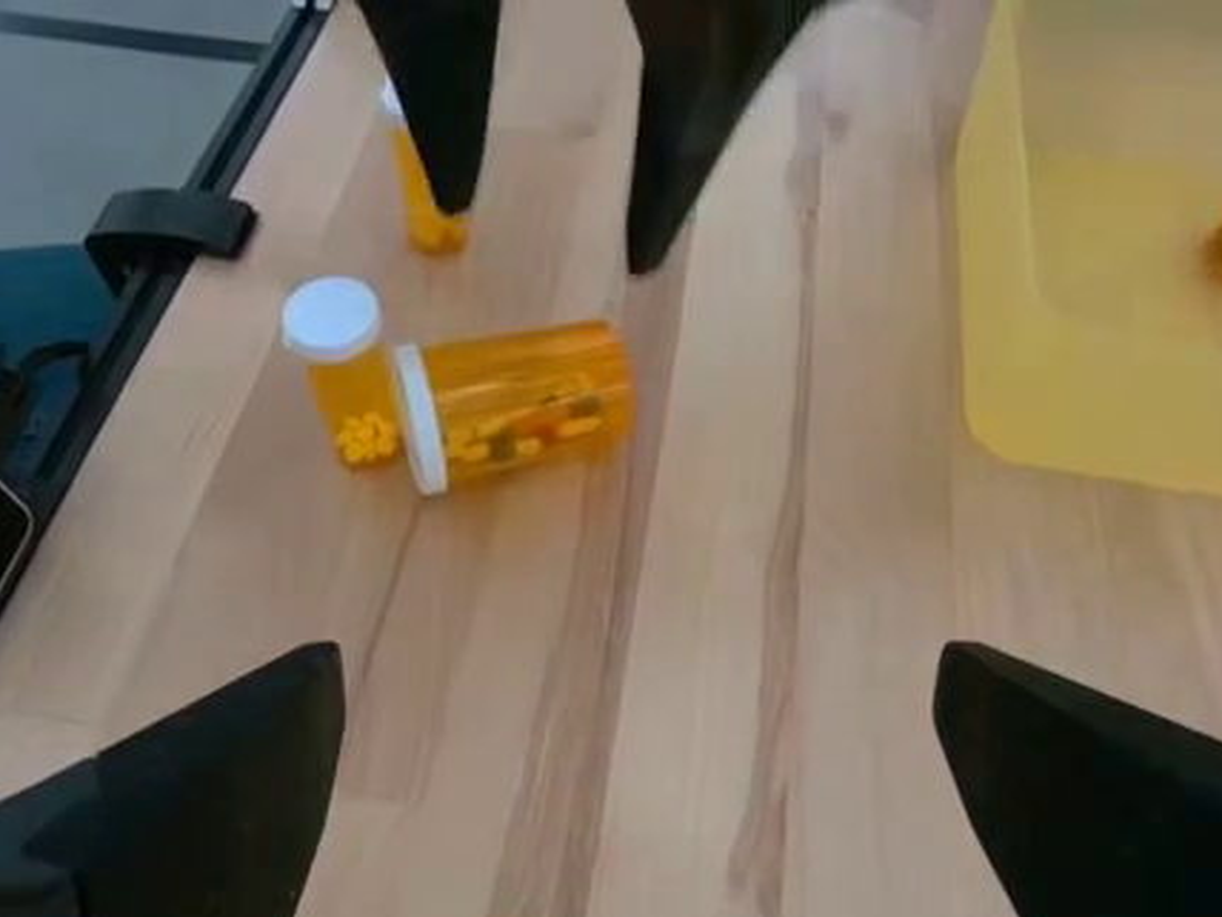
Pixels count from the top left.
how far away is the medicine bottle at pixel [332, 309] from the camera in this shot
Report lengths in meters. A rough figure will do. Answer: Close to 0.25 meters.
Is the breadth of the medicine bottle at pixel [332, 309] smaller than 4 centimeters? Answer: yes
